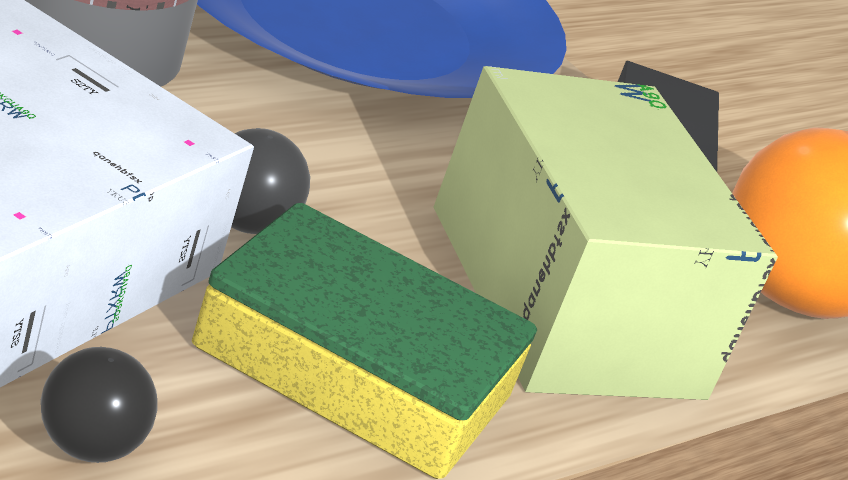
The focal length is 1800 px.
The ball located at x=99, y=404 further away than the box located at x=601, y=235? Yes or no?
no
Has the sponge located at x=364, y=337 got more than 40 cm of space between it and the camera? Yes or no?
yes
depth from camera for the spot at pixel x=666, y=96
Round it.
Looks like 80 cm.
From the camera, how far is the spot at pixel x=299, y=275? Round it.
The camera is 61 cm from the spot at pixel x=299, y=275.
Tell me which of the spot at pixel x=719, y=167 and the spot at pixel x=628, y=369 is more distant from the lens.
The spot at pixel x=719, y=167 is the farther one.
